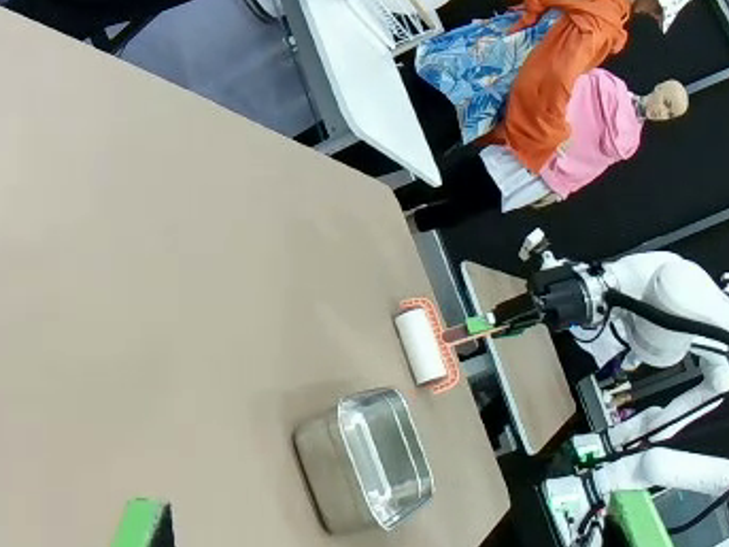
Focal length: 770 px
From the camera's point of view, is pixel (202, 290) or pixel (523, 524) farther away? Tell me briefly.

Pixel (523, 524), by depth.

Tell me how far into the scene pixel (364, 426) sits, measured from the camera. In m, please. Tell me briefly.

Somewhere near 0.716 meters.

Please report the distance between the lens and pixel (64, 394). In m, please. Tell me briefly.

Maybe 0.448 meters.

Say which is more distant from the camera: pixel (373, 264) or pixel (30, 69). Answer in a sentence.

Pixel (373, 264) lies farther out.

